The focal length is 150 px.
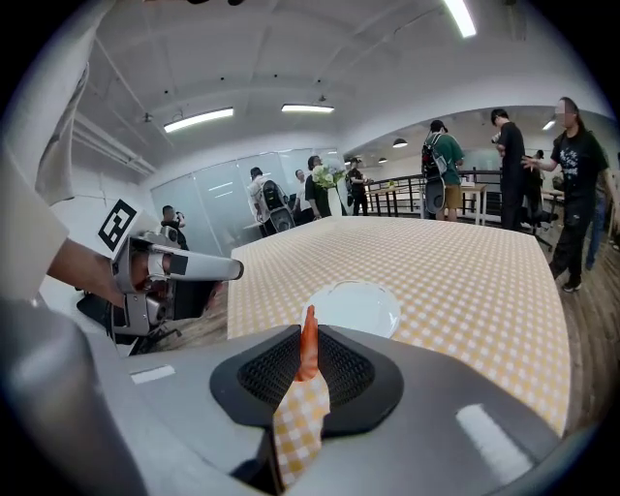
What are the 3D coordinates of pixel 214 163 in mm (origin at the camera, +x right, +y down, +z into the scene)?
(-2184, -1965, 2713)

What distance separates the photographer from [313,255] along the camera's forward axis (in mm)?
483

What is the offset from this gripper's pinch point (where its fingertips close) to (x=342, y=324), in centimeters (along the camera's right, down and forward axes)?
(5.3, 5.4, 8.6)

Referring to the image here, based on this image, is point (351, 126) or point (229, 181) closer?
point (229, 181)

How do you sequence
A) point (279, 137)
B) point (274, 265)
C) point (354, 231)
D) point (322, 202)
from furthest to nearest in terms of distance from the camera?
point (279, 137), point (322, 202), point (354, 231), point (274, 265)

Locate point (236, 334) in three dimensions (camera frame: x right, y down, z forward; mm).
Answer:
(-129, 150, 220)

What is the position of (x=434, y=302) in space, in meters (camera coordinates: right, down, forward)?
(0.193, 0.084, 0.180)

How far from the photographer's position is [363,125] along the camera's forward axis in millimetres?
3122

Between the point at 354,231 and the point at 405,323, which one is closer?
the point at 405,323

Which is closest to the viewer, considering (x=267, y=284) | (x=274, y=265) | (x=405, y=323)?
(x=405, y=323)

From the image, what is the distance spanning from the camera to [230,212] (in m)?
3.134

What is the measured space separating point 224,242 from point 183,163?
2.099m

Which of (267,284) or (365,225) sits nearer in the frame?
(267,284)

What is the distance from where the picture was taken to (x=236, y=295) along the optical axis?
34.5cm

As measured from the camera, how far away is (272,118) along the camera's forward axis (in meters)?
2.993

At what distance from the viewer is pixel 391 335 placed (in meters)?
0.156

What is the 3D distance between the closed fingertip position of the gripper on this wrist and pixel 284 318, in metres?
0.155

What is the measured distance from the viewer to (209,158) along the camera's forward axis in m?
2.634

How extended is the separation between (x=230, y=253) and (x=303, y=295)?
359.2 centimetres

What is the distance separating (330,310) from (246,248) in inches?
28.84

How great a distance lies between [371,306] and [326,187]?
80.0 centimetres

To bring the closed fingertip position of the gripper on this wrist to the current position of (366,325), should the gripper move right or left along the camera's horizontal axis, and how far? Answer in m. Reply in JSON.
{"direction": "right", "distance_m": 0.084}

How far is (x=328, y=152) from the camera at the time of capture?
156.30 inches

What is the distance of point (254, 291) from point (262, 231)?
122.63 inches

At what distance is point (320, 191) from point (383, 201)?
2.704m

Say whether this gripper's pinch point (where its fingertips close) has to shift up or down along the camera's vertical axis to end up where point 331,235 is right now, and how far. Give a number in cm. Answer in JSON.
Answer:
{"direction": "up", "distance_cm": 11.2}

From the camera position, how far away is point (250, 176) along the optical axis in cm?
317.1
